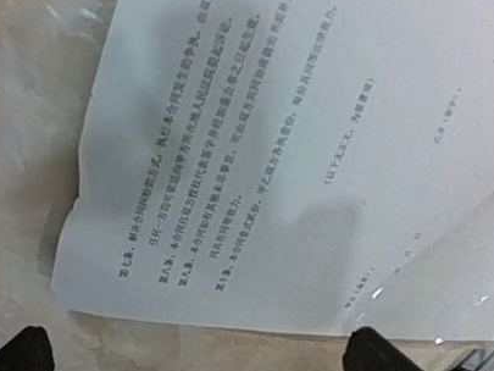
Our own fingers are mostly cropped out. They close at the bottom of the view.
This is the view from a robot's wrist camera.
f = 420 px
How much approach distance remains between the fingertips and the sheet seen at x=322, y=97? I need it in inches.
Still 3 inches.

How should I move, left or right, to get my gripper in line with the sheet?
Right, judging by the image.

